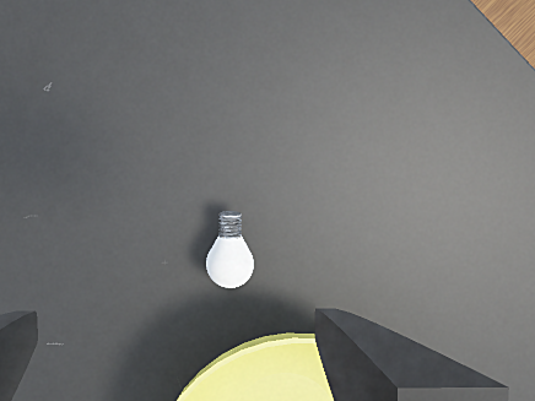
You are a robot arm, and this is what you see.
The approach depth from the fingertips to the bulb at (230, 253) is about 0.132 m.
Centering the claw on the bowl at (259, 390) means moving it 0.045 m right and 0.113 m down.
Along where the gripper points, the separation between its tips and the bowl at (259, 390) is 0.155 m.
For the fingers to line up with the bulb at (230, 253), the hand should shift 0.024 m right.
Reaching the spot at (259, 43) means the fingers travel 0.042 m right, 0.107 m up and 0.155 m forward.
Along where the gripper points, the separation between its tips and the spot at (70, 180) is 0.155 m.
